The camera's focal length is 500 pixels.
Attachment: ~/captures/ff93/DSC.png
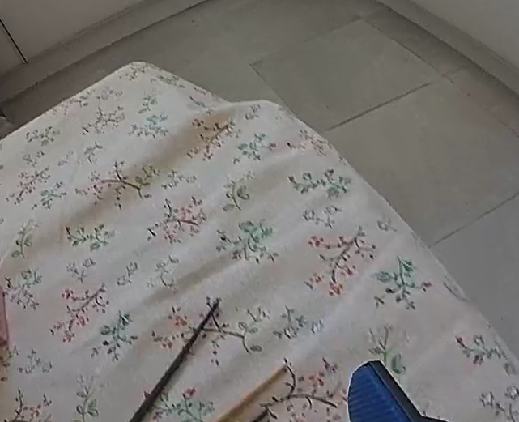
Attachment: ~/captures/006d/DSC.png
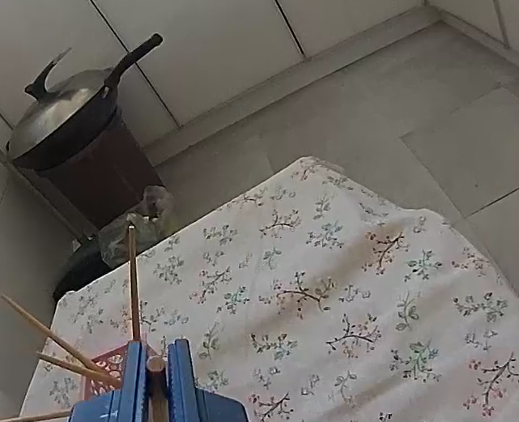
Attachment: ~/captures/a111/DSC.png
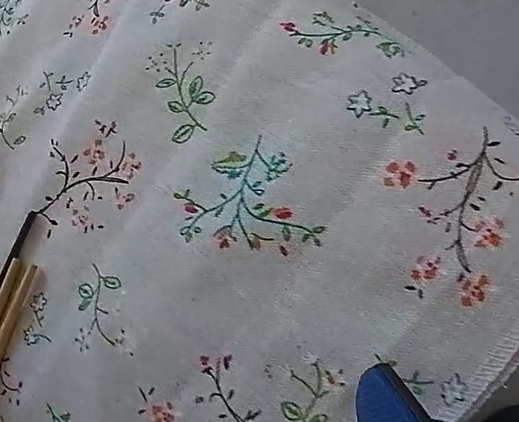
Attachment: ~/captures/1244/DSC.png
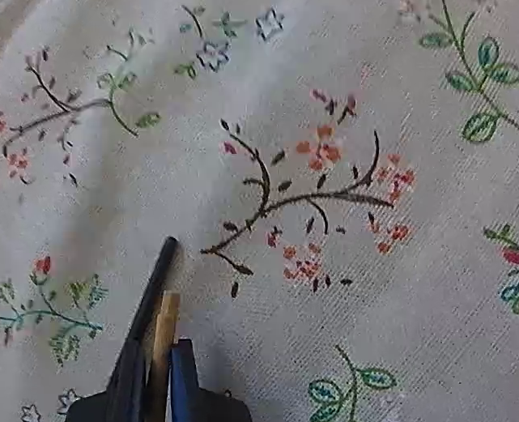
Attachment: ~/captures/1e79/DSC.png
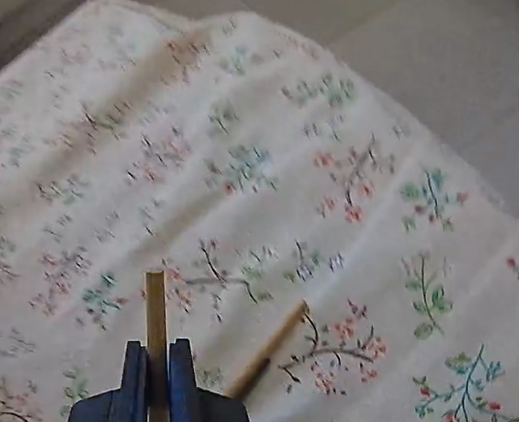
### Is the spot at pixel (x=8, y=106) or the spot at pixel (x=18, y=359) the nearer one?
the spot at pixel (x=18, y=359)

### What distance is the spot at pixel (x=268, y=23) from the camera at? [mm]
Approximately 429mm.

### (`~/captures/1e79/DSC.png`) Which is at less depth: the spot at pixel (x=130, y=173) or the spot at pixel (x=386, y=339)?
The nearer one is the spot at pixel (x=386, y=339).

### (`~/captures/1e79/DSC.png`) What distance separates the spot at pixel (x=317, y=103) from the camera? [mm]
The spot at pixel (x=317, y=103) sits about 350mm away.

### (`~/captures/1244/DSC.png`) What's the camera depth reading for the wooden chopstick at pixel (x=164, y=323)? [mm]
Depth: 122mm.

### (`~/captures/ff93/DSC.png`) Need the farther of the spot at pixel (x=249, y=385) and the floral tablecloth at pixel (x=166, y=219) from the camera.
The floral tablecloth at pixel (x=166, y=219) is further away.

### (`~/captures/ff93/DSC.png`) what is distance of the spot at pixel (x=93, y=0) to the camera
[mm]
It's 1198mm away.

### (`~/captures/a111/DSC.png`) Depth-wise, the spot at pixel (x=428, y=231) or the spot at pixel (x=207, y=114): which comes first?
The nearer one is the spot at pixel (x=428, y=231).

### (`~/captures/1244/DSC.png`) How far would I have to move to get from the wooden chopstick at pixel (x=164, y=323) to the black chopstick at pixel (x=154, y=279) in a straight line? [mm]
It comes to 16mm.

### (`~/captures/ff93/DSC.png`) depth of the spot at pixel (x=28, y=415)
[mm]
I'd say 340mm.

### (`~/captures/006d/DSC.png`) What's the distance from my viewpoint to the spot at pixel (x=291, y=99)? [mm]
1434mm or so.

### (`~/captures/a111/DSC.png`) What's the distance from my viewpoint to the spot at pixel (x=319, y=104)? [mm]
I'd estimate 181mm.

